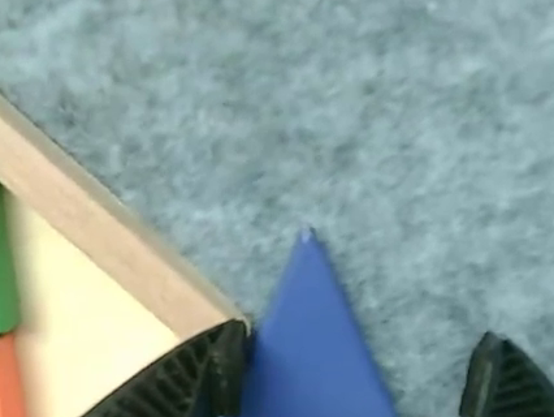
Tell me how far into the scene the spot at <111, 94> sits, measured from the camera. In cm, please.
10.0 cm
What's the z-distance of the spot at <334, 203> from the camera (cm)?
10.4 cm
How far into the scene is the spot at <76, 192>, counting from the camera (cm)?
10.6 cm
